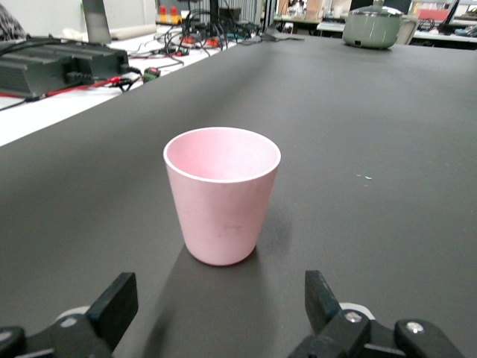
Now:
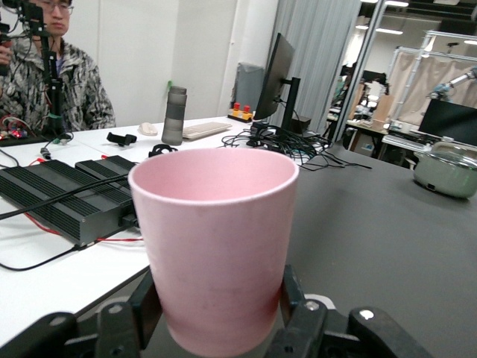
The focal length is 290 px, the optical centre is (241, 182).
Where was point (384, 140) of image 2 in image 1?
[318, 27]
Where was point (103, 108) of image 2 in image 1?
[11, 29]
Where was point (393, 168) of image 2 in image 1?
[324, 39]
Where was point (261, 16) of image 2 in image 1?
out of view
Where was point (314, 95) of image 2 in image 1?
out of view
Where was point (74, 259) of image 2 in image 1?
[30, 106]
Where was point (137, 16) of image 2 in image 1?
out of view
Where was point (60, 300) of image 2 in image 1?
[28, 123]
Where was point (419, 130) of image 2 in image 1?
[350, 11]
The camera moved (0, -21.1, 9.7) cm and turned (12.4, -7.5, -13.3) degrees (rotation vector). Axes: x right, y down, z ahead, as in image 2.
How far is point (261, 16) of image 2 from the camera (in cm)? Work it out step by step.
Same point in image 1: out of view, so can't triangulate
Depth ≈ 244.4 cm
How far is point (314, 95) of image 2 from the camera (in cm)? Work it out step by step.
Same point in image 1: out of view, so can't triangulate
Depth ≈ 266.0 cm
